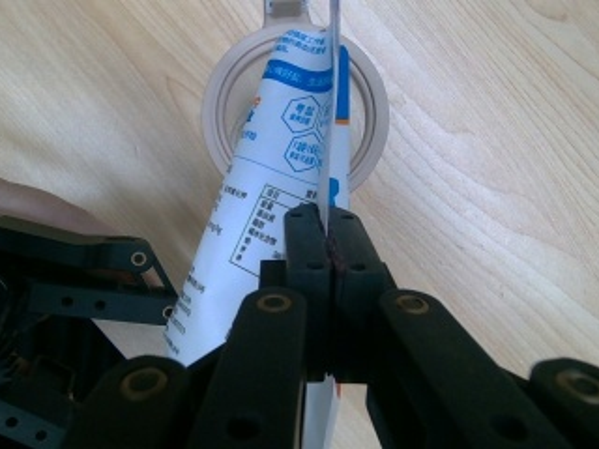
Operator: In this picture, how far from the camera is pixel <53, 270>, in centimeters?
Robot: 14.6 cm
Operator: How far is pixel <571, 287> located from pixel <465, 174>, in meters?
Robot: 0.105 m
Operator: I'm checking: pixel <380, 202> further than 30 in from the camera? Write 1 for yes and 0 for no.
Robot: 0
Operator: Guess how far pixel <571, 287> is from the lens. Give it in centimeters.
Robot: 27.8 cm
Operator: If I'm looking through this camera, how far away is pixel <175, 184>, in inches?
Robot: 10.2 in
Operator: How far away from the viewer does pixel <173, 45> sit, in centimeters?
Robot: 25.7 cm
